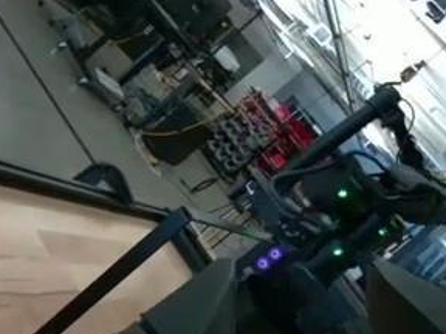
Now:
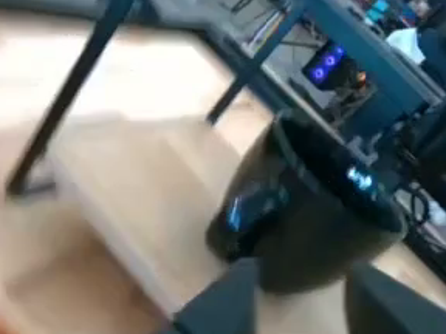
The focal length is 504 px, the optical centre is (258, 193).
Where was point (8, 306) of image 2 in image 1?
out of view
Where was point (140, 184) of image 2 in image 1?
out of view
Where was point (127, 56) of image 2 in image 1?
[95, 237]
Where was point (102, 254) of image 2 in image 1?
out of view
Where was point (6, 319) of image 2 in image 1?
out of view
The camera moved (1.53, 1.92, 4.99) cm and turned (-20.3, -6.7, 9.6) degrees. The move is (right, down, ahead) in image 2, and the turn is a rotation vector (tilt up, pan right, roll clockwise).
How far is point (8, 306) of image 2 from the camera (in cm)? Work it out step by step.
Same point in image 1: out of view, so can't triangulate
Estimated depth: about 26.2 cm
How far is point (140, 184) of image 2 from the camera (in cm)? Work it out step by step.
Same point in image 1: out of view, so can't triangulate
Estimated depth: about 34.7 cm
